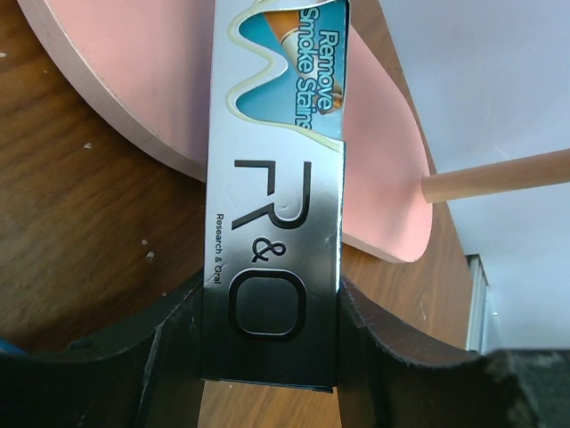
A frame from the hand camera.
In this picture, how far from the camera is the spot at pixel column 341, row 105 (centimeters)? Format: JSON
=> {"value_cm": 11.5}
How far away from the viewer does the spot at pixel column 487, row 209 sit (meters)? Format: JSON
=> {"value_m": 0.608}
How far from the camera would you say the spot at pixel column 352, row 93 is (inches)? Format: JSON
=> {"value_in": 10.4}
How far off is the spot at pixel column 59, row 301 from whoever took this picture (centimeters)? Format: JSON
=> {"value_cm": 12.1}
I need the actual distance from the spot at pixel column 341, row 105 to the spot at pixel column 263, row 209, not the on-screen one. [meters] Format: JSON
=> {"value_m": 0.043}
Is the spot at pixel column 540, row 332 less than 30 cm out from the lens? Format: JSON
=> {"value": false}
